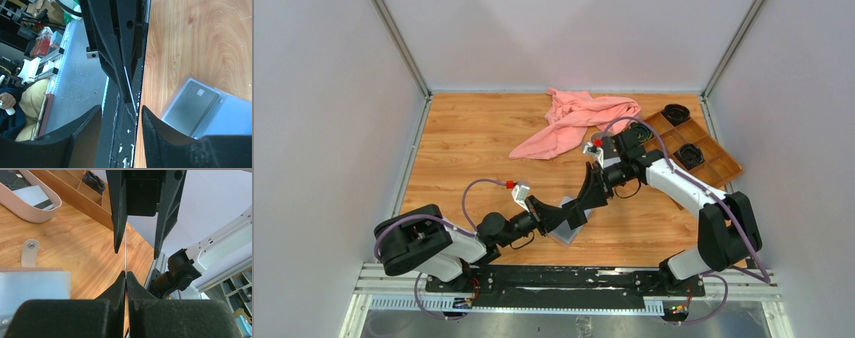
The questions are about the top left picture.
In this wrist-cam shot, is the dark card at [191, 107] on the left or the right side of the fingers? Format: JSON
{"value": "right"}
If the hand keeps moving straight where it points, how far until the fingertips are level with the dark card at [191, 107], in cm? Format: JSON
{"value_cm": 6.7}
